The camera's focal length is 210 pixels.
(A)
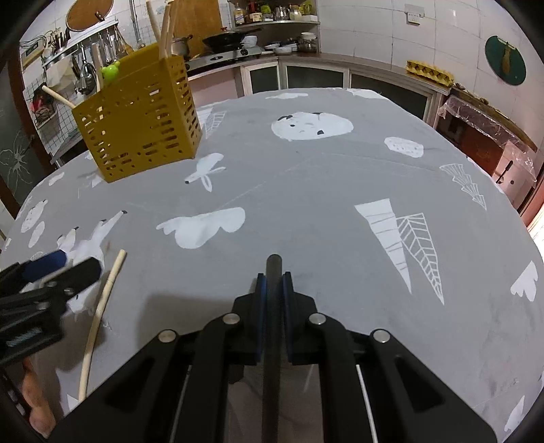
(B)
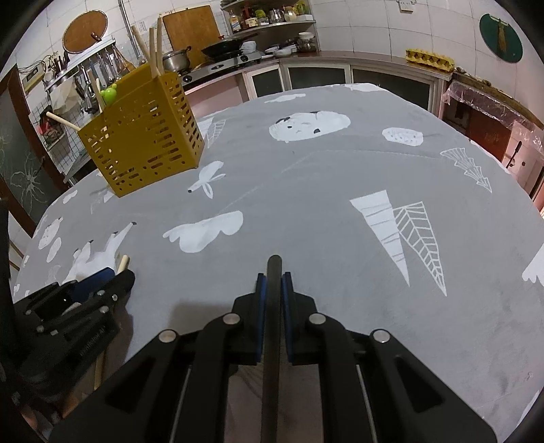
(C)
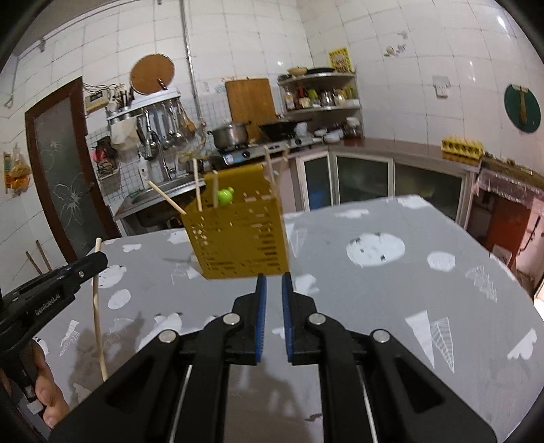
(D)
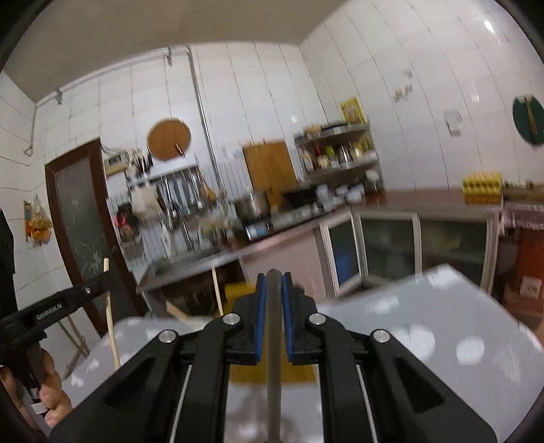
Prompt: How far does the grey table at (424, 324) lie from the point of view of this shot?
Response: 28.0 cm

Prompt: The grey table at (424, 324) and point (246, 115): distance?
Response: 191.1 cm

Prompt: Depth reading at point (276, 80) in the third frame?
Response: 167.1 cm

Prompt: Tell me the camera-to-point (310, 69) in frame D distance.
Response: 196.1 cm

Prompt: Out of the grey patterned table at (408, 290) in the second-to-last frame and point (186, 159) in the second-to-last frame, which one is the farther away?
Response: point (186, 159) in the second-to-last frame

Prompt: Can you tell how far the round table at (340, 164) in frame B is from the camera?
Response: 19.3 cm

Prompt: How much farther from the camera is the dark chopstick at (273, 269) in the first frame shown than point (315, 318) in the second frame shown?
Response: 5.1 cm

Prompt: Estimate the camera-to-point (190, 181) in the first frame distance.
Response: 19.9 cm

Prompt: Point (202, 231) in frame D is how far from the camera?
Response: 154.3 cm

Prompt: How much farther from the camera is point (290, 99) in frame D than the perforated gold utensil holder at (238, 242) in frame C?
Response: 158.3 cm

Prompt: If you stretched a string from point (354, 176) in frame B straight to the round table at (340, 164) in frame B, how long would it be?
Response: 2.4 cm

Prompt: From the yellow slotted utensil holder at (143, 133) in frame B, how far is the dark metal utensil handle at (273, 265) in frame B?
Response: 22.3 cm

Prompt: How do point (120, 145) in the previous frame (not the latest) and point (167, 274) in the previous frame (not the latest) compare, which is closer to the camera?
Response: point (167, 274) in the previous frame (not the latest)

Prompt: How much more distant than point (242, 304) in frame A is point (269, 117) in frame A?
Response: 19.2 cm

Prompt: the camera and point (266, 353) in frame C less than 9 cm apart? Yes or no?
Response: no

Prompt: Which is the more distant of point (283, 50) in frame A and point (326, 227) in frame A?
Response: point (283, 50) in frame A

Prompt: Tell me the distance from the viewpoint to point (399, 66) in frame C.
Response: 108.9 cm

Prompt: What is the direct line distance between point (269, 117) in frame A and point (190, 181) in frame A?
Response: 16.3 cm

